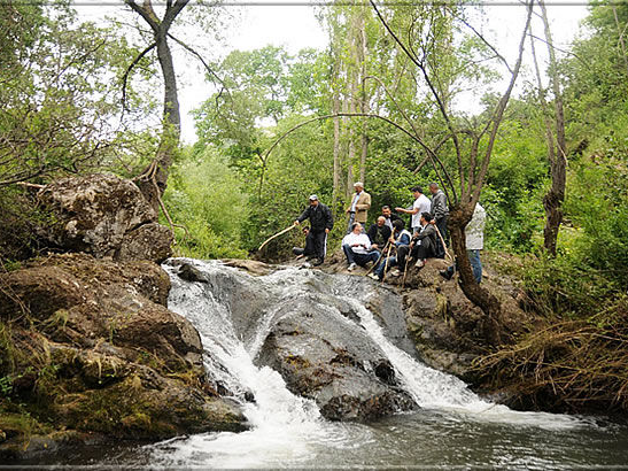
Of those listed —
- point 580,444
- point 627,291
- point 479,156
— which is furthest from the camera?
point 479,156

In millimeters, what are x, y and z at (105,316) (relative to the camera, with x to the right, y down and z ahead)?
(-2754, 1067, 7444)

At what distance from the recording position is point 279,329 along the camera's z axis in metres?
9.26

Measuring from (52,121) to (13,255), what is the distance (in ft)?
7.33

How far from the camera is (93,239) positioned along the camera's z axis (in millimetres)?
9457

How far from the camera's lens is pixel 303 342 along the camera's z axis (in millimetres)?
8971

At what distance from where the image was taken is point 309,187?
854 inches

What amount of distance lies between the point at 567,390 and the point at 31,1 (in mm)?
14308

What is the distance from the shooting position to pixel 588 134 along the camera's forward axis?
1772cm

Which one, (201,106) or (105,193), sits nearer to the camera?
(105,193)

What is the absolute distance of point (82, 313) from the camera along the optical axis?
24.0ft

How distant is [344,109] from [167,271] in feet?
41.7

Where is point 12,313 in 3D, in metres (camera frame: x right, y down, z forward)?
(-3.63, 0.93, 6.80)

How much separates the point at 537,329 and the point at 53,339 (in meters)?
7.36

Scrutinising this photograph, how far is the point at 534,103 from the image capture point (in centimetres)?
1380

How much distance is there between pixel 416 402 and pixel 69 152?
20.6ft

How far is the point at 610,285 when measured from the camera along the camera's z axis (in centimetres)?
865

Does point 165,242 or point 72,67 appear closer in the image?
point 165,242

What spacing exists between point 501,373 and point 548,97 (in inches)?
318

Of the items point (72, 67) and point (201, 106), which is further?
point (201, 106)

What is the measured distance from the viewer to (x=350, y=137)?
20.0m

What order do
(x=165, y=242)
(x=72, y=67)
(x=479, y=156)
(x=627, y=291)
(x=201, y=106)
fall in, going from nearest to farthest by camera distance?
(x=627, y=291) < (x=165, y=242) < (x=72, y=67) < (x=479, y=156) < (x=201, y=106)

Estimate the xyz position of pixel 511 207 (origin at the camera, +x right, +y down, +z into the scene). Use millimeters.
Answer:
(7433, -1058, 21104)
